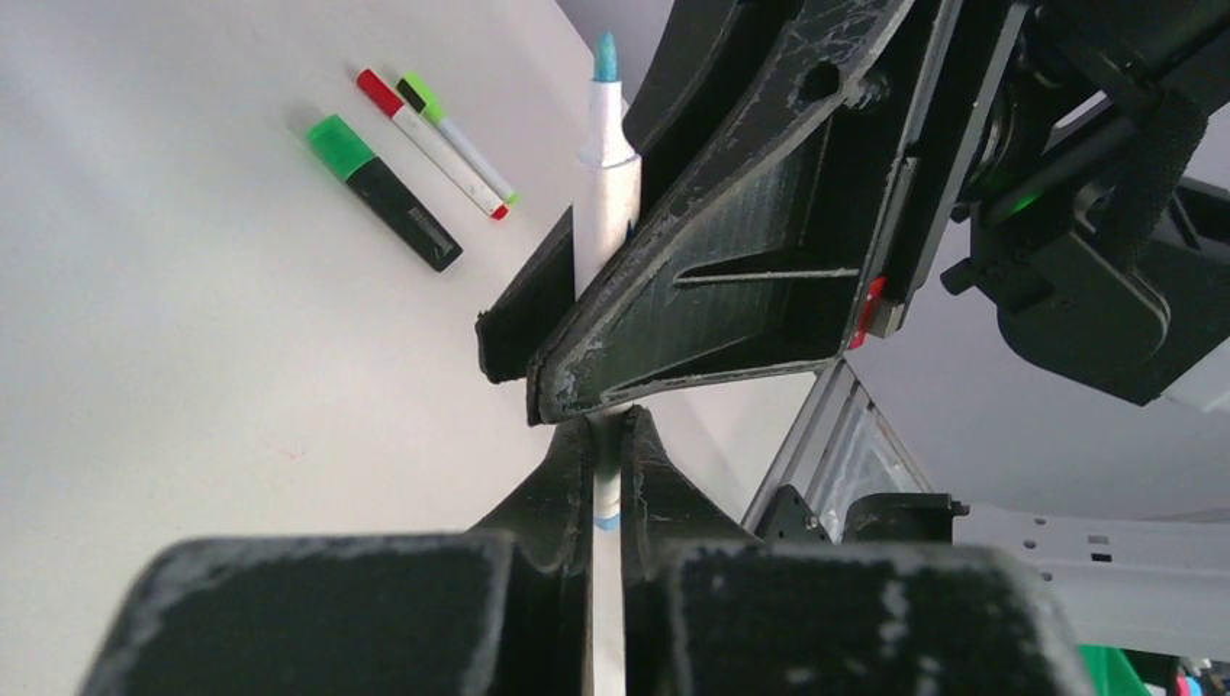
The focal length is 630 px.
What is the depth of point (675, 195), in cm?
11.8
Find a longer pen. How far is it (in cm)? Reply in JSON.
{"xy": [421, 134], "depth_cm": 40.1}
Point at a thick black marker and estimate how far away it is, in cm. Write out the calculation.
Location: (335, 141)
Endpoints: (316, 124), (451, 260)
Size in the image = √((451 - 316)² + (260 - 124)²) = 192 px
True size ≈ 10.4 cm
Depth = focal length · true size / size in the image = 630 · 10.4 / 192 = 34.1 cm
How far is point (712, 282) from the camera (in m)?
0.129
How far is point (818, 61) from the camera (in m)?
0.118
